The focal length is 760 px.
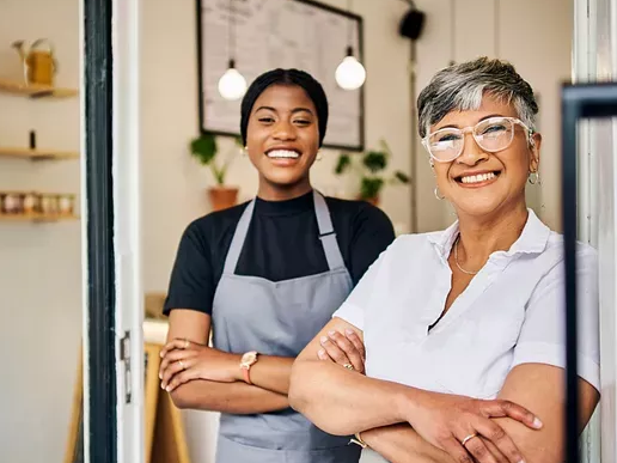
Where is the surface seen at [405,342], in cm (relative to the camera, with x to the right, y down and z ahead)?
(18, 20, 140)

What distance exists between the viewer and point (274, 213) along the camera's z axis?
1870mm

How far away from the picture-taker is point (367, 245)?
1.74m

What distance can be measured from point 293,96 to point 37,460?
1.97 meters

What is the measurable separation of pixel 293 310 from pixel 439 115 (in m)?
0.62

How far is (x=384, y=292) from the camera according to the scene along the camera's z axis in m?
1.51

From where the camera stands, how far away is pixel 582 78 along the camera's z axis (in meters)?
1.35

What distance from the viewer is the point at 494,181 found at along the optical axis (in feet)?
4.43

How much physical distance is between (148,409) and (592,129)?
1.84 meters

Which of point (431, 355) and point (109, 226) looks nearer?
point (431, 355)

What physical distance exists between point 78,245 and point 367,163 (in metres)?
1.60

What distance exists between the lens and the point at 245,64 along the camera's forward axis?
2758 millimetres

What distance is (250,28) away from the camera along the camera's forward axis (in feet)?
10.6

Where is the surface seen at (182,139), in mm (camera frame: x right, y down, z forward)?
(-574, -419, 3468)

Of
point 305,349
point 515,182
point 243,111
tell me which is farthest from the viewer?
point 243,111

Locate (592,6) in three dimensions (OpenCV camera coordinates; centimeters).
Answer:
(48, -38, 132)

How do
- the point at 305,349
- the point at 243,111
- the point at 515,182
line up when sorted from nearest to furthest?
the point at 515,182 < the point at 305,349 < the point at 243,111

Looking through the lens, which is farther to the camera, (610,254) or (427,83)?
(427,83)

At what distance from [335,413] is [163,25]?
2391 millimetres

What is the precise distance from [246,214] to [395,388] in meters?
0.73

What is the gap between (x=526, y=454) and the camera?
1.17m

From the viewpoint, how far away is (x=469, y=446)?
1.21 meters

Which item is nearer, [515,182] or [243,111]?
[515,182]
